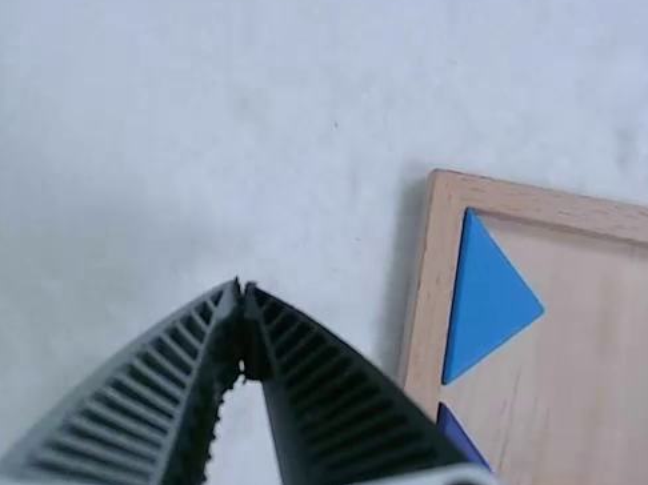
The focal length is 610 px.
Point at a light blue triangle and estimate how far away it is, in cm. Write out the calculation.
Location: (488, 299)
Opposite edges: (454, 296), (543, 308)
Size in pixels = sqrt((543 - 454)^2 + (308 - 296)^2) = 90 px
Actual size ≈ 2.3 cm
Distance = focal length * actual size / size in pixels = 610 * 2.3 / 90 = 15.6 cm
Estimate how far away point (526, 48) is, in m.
0.167
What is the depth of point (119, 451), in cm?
8.5
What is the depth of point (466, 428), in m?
0.152
